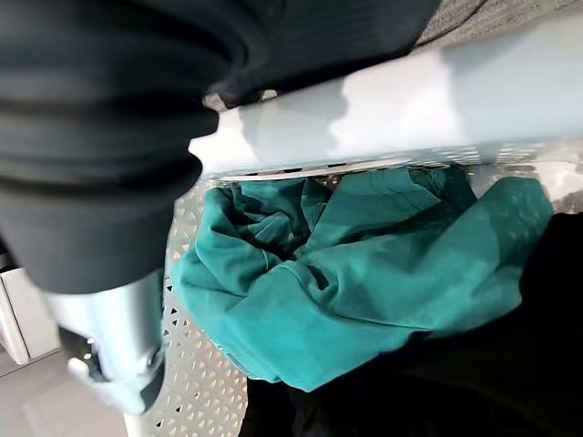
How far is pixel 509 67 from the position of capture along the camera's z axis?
6.7 cm

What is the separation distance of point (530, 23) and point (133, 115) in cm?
9.2

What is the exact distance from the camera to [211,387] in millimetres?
274

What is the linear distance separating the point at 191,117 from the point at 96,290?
0.047m

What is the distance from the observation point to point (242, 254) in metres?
0.173

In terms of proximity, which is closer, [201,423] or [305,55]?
[305,55]

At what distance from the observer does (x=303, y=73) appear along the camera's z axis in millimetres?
98

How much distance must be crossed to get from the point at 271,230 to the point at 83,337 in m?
0.131

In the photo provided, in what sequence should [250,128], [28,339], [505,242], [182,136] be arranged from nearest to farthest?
[182,136]
[250,128]
[505,242]
[28,339]

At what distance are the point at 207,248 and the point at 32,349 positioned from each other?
53.2 centimetres

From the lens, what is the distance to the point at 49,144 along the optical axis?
0.047 meters

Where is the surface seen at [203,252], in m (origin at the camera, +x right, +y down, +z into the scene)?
(-0.044, 0.012, 0.171)

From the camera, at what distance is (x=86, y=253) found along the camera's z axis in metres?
0.063

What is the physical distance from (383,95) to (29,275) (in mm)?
106

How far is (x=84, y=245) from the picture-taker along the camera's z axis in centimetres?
6.1

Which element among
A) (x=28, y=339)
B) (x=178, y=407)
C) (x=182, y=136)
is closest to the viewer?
(x=182, y=136)

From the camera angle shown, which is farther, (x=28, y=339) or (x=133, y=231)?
(x=28, y=339)

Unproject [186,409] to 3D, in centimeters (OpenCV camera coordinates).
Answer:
(-8.0, 15.6, 25.6)

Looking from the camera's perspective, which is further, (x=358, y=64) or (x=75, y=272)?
(x=358, y=64)

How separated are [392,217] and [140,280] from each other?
129 mm

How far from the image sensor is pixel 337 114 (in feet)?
0.314

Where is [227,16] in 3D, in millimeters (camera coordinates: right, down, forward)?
(-10, -45, 61)

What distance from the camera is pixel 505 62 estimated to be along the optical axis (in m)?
0.068
